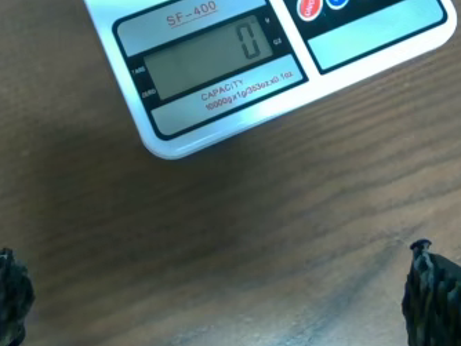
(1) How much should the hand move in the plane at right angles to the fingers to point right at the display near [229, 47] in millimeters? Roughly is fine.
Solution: Right: 6 mm, up: 17 mm
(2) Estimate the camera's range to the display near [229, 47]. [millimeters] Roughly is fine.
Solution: 191 mm
